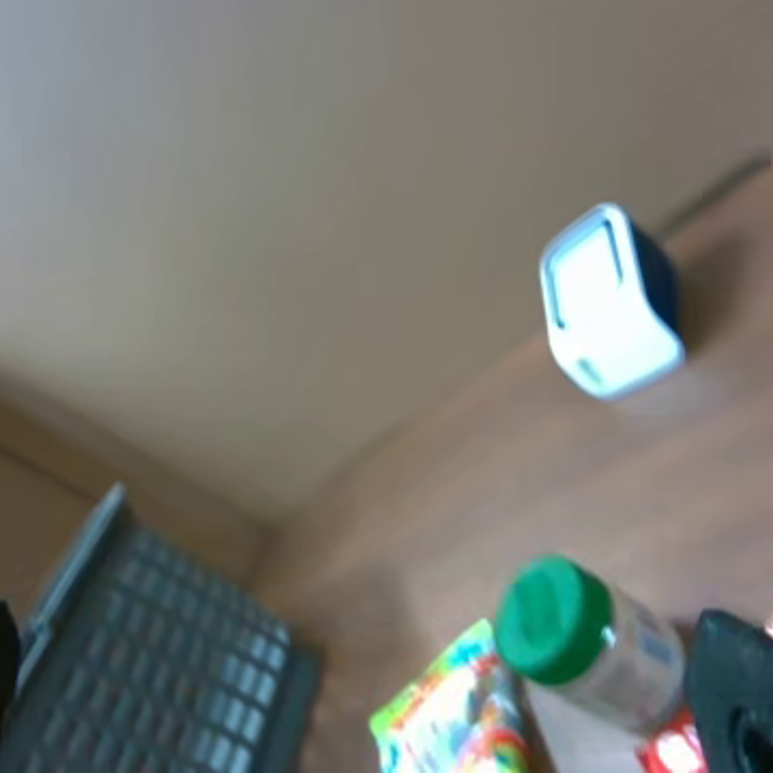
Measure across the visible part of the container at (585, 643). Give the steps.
True size ≈ 6.0 cm
Edge pixels: (566, 697), (622, 593)
Size in pixels = √((622 - 566)² + (697 - 593)²) = 118 px
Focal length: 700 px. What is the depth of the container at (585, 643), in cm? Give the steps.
Depth = focal length · true size / size in pixels = 700 · 6.0 / 118 = 35.6 cm
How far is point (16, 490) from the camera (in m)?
1.031
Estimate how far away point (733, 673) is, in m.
0.083
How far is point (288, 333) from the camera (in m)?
0.852
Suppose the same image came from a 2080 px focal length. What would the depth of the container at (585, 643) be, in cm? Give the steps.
Depth = focal length · true size / size in pixels = 2080 · 6.0 / 118 = 105.8 cm
